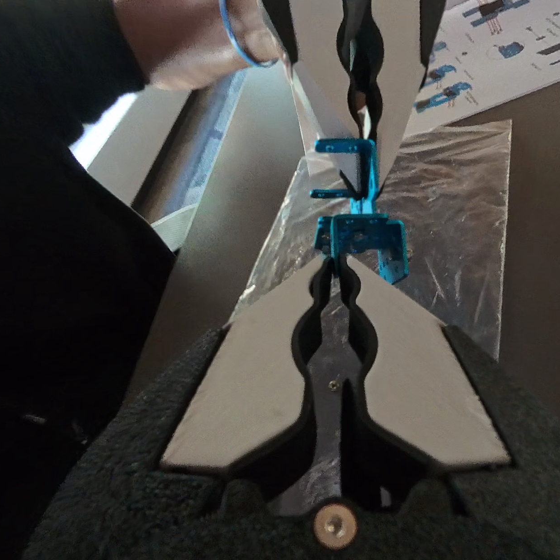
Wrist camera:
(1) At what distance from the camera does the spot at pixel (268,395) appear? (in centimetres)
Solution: Approximately 7.7 centimetres
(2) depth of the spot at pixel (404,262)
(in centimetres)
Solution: Approximately 15.0 centimetres
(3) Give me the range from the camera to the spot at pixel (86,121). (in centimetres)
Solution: Approximately 39.9 centimetres
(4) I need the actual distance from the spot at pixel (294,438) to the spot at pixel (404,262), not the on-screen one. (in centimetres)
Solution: Approximately 10.4 centimetres
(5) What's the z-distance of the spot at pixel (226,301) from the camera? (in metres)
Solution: Approximately 0.280 metres
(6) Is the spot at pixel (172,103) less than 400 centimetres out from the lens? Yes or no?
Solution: Yes
